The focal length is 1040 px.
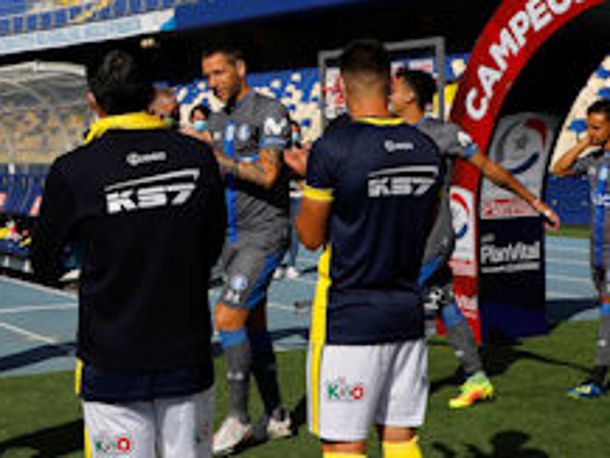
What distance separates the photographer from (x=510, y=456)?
20.9 ft

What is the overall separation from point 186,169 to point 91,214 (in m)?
0.36

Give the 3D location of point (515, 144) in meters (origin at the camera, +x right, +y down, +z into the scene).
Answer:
(1.65, -0.70, 9.06)

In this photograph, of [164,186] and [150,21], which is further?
[150,21]

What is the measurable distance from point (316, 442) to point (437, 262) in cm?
131

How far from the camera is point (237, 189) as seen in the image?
6277mm

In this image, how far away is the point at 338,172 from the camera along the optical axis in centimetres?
403

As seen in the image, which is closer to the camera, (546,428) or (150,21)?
(546,428)

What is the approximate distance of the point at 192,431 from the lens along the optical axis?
3.59 m

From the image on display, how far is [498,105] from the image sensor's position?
27.9 feet

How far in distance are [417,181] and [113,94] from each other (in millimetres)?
1233

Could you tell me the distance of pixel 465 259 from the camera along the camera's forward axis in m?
8.85

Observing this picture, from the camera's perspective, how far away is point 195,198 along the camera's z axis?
11.6 feet

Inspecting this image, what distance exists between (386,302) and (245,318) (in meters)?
2.33

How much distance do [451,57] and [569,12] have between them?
17.2 meters

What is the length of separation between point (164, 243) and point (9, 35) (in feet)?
97.9

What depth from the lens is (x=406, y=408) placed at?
13.8 feet

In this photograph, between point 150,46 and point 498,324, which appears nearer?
point 498,324

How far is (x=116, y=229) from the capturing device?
343cm

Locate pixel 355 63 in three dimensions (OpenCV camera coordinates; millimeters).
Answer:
(188, -652, 4195)

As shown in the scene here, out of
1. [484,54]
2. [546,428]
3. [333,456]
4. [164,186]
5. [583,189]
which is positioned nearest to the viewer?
[164,186]

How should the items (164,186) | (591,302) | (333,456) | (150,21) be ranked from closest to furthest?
(164,186) → (333,456) → (591,302) → (150,21)

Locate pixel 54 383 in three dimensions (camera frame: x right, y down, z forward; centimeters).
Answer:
(-187, 118, 775)
